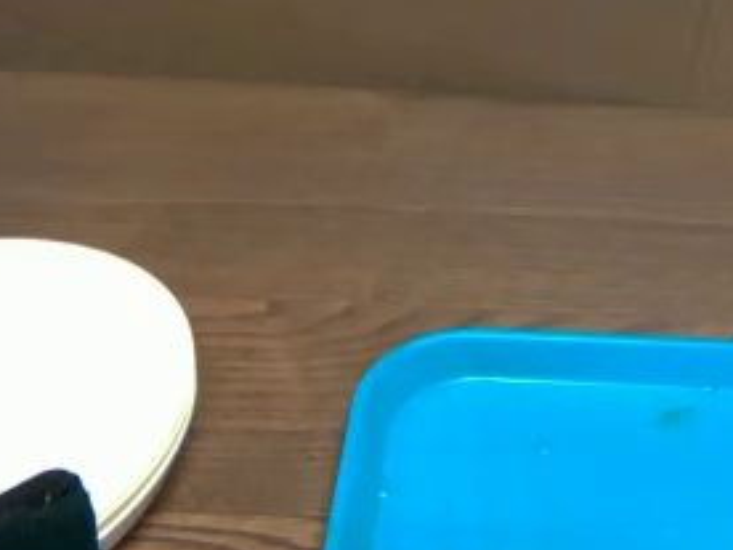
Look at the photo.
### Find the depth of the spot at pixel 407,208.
18.9 inches.

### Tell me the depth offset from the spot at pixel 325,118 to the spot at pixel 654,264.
-5.9 inches.

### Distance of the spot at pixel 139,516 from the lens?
12.3 inches.

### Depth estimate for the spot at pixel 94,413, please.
13.8 inches.

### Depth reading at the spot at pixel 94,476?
12.4 inches.

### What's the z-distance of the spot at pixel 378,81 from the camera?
24.5 inches.

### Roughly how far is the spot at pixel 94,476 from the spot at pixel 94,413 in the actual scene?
1.6 inches.

